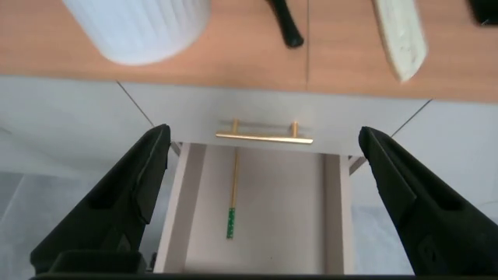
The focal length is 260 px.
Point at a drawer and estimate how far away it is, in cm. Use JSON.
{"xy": [292, 239], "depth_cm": 58.6}
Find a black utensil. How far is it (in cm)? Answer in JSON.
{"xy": [294, 41], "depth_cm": 29.7}
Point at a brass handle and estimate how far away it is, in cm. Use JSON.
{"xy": [232, 134], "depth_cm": 36.9}
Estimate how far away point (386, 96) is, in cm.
27.5
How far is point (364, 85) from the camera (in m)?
0.281
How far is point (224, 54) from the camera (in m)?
0.307
